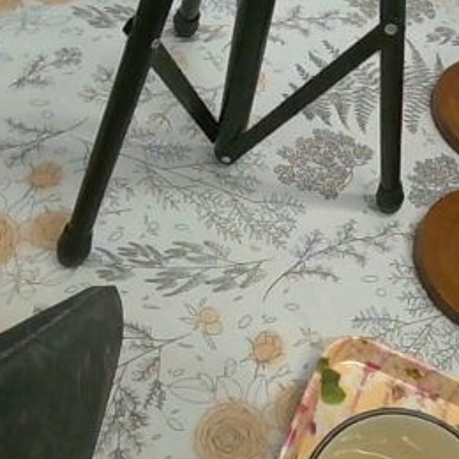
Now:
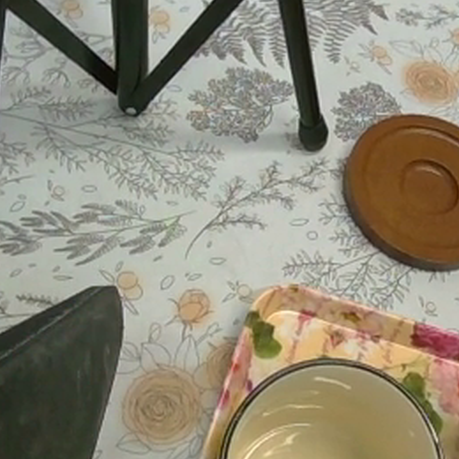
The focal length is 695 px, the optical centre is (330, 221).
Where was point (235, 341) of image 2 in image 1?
[304, 384]
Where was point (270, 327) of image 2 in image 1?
[337, 375]
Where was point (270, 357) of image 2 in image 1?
[335, 403]
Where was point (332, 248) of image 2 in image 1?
[399, 306]
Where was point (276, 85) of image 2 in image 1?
[357, 149]
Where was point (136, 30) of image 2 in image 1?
[246, 89]
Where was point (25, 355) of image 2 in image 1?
on the gripper
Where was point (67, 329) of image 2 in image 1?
on the gripper
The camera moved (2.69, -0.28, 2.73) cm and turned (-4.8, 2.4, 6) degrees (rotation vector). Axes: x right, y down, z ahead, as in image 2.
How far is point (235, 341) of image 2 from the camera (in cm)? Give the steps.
Same point in image 1: (304, 384)
Lens distortion: small
Corrected for the turn = (304, 384) rotated by (4.8, -2.4, -6) degrees = (289, 327)
Shift in x = 289 - 235 = 54 px
Pixels from centre = 289 - 330 = -41 px
Depth = (focal length · move right - pixels from centre · move ahead) / shift = (695 · 2.69 - (-41) · 2.73) / 54 = (1869.55 - (-111.93)) / 54 = 1981.48 / 54 = 36.7 cm
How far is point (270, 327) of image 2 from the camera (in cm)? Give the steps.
Same point in image 1: (337, 375)
Lens distortion: small
Corrected for the turn = (337, 375) rotated by (4.8, -2.4, -6) degrees = (321, 315)
Shift in x = 321 - 270 = 51 px
Pixels from centre = 321 - 330 = -9 px
Depth = (focal length · move right - pixels from centre · move ahead) / shift = (695 · 2.69 - (-9) · 2.73) / 51 = (1869.55 - (-24.57)) / 51 = 1894.12 / 51 = 37.1 cm
